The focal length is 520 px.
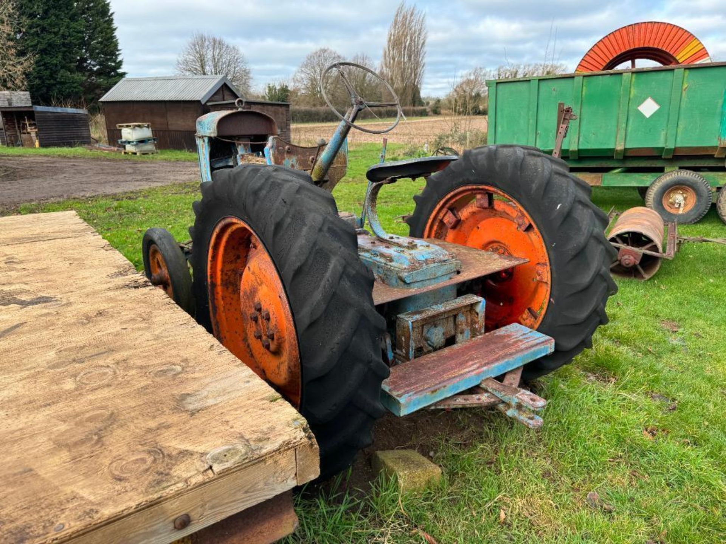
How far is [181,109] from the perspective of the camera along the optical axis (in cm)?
2275

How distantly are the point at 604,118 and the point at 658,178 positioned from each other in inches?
45.4

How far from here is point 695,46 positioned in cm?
779

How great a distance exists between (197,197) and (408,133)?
12572 mm

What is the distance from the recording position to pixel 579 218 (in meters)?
2.38

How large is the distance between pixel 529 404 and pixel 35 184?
1285 cm

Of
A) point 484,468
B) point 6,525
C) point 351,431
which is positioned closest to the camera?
point 6,525

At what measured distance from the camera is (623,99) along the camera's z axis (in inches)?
289

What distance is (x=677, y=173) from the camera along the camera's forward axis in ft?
23.4

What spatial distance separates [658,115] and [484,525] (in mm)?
7105

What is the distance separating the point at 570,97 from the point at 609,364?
19.0 feet

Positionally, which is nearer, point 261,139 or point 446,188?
point 446,188

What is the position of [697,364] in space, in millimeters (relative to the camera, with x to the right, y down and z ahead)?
(2134, 593, 3322)

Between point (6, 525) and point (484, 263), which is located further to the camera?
point (484, 263)

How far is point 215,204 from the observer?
217 centimetres

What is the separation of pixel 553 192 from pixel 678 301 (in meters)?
2.75

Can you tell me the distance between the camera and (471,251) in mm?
2779

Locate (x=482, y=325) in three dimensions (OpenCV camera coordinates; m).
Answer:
(0.57, 0.26, 2.48)

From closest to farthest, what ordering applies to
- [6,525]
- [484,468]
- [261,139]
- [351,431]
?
[6,525]
[351,431]
[484,468]
[261,139]

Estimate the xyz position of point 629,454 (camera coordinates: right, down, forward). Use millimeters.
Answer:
(1239, 849, 2416)

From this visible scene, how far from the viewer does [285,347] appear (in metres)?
1.84

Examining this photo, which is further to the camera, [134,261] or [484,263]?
[134,261]

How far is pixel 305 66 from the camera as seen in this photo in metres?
34.4
